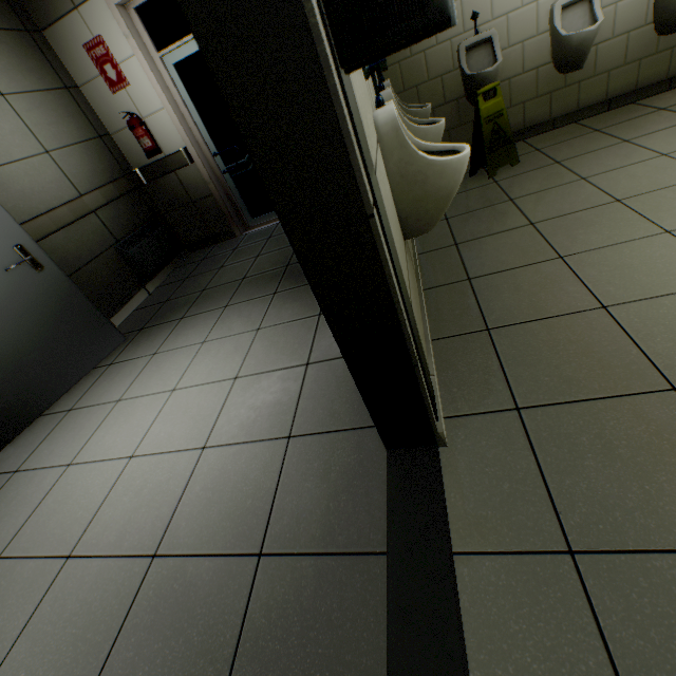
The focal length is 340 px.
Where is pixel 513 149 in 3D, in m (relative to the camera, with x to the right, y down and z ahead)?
(1.64, -1.76, 3.16)

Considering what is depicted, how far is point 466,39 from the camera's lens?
3.22m

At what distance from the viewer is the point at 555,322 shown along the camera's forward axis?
1586 millimetres

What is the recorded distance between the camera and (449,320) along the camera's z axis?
1856 mm

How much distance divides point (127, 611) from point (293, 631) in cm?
69

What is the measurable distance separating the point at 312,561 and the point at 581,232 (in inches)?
89.7

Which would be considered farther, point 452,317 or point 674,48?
point 674,48

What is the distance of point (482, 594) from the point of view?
37.0 inches

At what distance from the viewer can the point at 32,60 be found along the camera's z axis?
3369 millimetres

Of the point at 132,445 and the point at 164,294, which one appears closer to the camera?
the point at 132,445

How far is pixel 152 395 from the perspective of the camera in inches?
92.0

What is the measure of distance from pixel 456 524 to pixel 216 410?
1415 millimetres

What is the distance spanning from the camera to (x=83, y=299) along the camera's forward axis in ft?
9.50

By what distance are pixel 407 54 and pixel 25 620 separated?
4823 mm

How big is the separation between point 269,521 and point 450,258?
6.36 feet

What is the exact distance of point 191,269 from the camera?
431cm

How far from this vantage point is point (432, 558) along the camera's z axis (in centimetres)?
102

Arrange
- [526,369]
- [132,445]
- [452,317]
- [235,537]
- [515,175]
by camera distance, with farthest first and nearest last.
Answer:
1. [515,175]
2. [132,445]
3. [452,317]
4. [526,369]
5. [235,537]

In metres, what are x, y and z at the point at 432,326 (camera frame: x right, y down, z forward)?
(0.52, -0.06, 1.87)

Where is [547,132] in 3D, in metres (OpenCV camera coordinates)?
(2.23, -2.18, 3.59)

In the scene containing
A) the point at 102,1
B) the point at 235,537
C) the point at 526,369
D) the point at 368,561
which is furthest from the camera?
the point at 102,1

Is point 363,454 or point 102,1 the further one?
point 102,1

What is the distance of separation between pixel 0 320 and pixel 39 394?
60cm
